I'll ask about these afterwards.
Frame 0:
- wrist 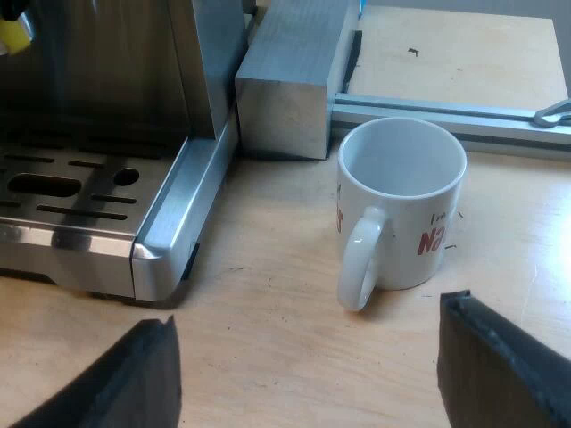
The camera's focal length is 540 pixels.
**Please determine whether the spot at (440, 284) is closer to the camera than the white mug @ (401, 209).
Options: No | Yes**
No

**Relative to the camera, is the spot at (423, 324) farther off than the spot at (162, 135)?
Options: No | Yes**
No

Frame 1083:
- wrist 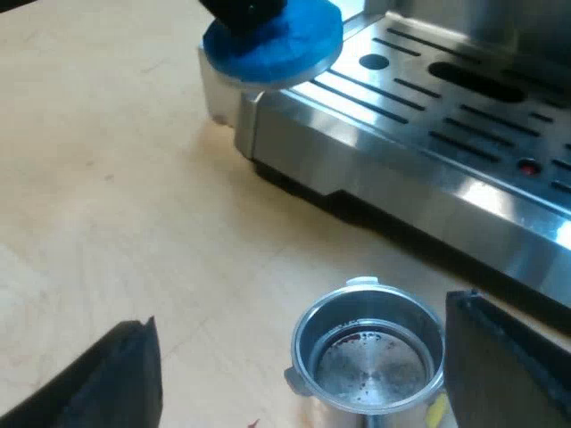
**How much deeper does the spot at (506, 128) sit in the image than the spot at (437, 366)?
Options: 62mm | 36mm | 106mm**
62mm

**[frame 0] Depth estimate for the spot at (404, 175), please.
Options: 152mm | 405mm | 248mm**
405mm

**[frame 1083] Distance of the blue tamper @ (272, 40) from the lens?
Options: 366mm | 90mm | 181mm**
181mm

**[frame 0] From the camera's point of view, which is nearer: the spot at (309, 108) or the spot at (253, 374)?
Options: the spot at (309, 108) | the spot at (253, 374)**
the spot at (253, 374)

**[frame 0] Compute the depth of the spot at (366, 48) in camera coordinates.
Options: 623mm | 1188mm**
623mm

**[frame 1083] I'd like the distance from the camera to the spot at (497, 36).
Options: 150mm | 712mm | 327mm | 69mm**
327mm

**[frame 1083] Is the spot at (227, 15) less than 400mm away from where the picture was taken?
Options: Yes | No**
Yes

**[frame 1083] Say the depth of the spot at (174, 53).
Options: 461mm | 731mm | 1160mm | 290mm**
461mm

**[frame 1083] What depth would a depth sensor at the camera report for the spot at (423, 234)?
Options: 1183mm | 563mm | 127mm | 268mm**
268mm

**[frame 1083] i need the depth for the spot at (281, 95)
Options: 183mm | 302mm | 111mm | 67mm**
302mm

